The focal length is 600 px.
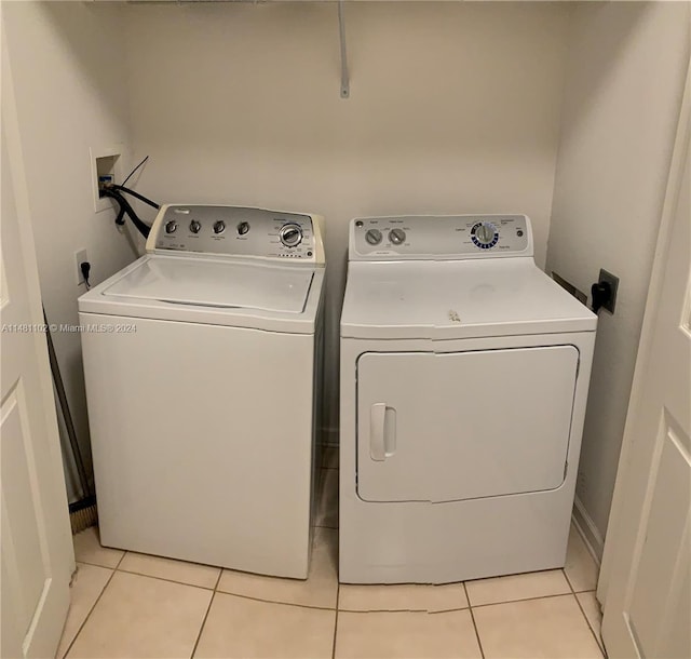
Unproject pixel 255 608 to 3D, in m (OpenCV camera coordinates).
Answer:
(-0.26, 0.79, 1.71)

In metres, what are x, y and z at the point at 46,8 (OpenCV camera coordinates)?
(-0.78, -0.84, 1.59)

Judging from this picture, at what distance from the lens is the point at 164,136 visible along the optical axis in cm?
213

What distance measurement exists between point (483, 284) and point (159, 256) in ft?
3.38

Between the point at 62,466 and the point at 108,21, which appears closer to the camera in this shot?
the point at 62,466

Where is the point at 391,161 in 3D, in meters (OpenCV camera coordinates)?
(0.16, -0.59, 2.11)

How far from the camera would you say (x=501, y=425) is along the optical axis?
5.27 ft

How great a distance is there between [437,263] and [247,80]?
2.95 feet

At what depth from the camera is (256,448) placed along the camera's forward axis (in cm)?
164

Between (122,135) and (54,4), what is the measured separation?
1.58 ft

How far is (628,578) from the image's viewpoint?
143 centimetres

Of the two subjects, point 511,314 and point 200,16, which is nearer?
point 511,314

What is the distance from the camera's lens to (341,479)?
165cm

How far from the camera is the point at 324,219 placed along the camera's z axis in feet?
6.98

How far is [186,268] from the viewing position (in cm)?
185

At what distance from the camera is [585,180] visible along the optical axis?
1869mm

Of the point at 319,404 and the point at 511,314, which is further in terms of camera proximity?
the point at 319,404

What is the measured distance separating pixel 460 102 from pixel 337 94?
416 millimetres

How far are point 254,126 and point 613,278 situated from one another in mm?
1271

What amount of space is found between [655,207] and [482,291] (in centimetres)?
48

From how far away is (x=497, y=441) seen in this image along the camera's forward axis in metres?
1.62
